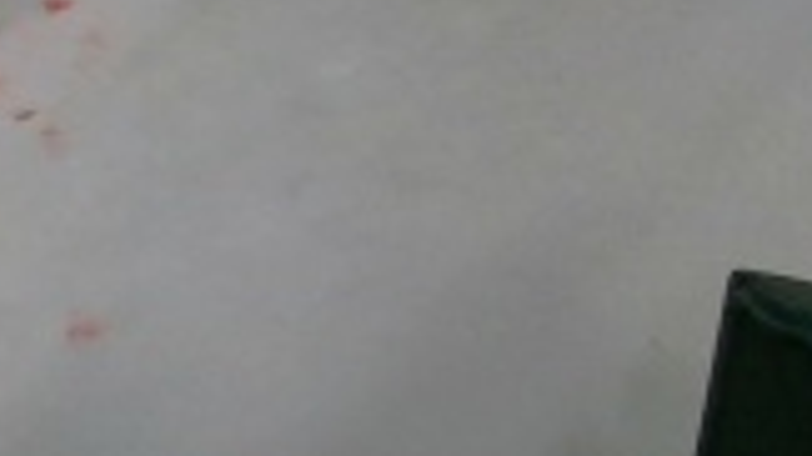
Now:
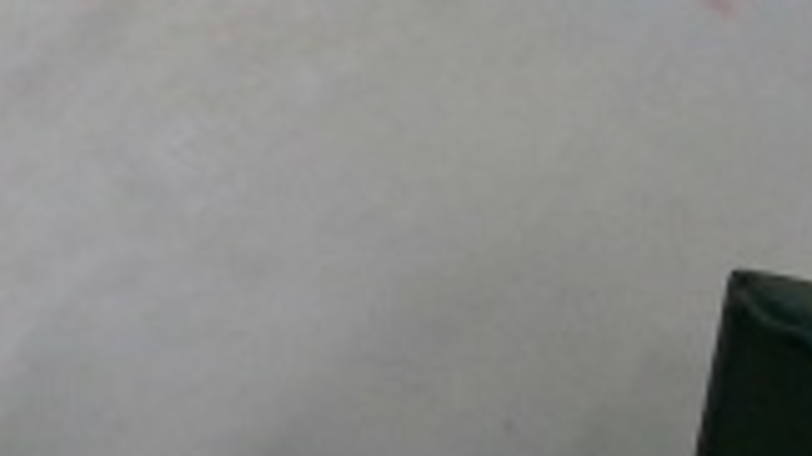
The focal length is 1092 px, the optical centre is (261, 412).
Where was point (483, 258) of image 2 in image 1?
[637, 189]
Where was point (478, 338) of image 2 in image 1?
[629, 261]
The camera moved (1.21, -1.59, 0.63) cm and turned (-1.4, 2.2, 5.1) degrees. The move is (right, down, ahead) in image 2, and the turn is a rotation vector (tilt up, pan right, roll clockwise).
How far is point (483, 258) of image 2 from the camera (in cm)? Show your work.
In image 1: (637, 189)
Lens distortion: small
With the camera's turn undone = (637, 189) rotated by (1.4, -2.2, -5.1) degrees = (570, 133)
Disparity in y = 133 − 258 = -125 px
Pixels from centre = 133 − 412 = -279 px
Depth = (focal length × move down − pixels from centre × move ahead) / disparity = (1092 × (-1.59) − (-279) × 0.63) / (-125) = (-1736.28 − (-175.77)) / (-125) = -1560.51 / (-125) = 12.5 cm
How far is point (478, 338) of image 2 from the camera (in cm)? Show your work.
In image 1: (629, 261)
Lens distortion: small
With the camera's turn undone = (629, 261) rotated by (1.4, -2.2, -5.1) degrees = (568, 206)
Disparity in y = 206 − 338 = -132 px
Pixels from centre = 206 − 412 = -206 px
Depth = (focal length × move down − pixels from centre × move ahead) / disparity = (1092 × (-1.59) − (-206) × 0.63) / (-132) = (-1736.28 − (-129.78)) / (-132) = -1606.5 / (-132) = 12.2 cm
